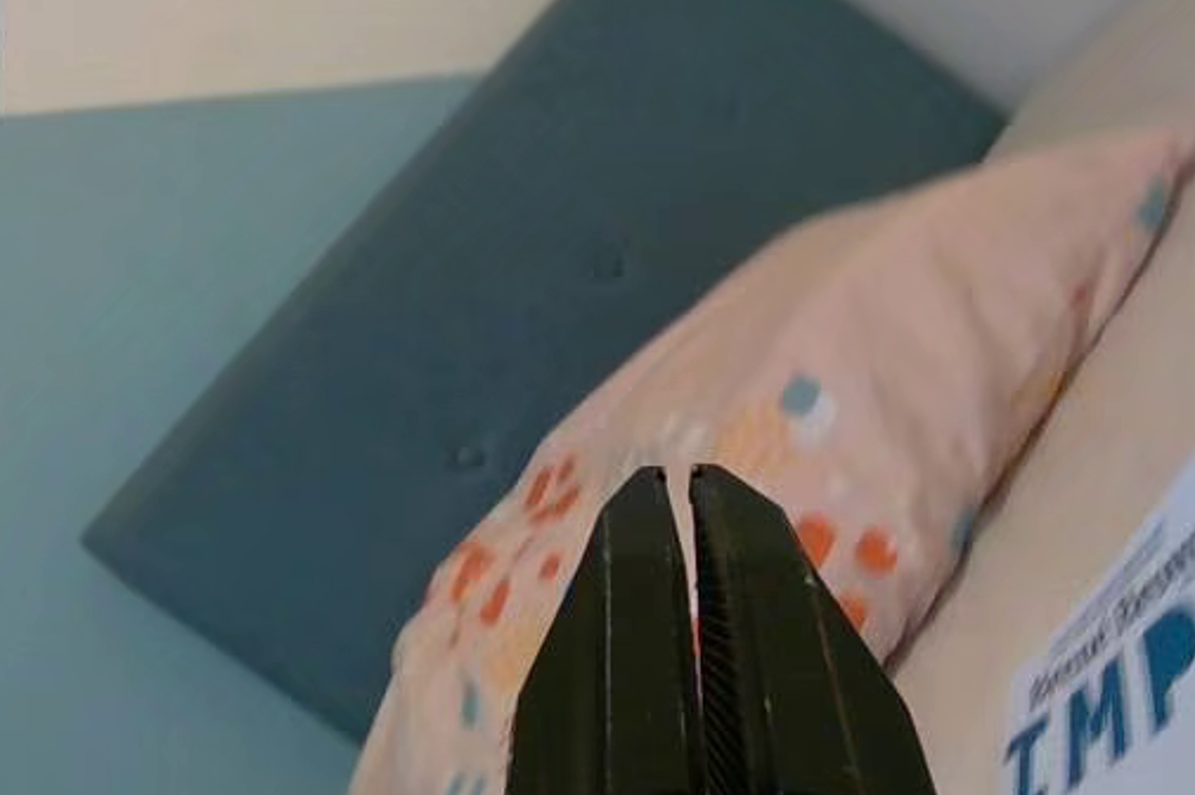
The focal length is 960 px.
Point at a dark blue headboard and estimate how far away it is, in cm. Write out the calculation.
Position in the image: (696, 100)
Opposite edges: (239, 659), (837, 0)
Apparent size = √((837 - 239)² + (659 - 0)²) = 890 px
Physical size ≈ 84.8 cm
Distance = focal length × physical size / apparent size = 960 × 84.8 / 890 = 91.5 cm
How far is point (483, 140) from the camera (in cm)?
88.4
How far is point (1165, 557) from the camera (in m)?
0.31
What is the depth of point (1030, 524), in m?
0.47
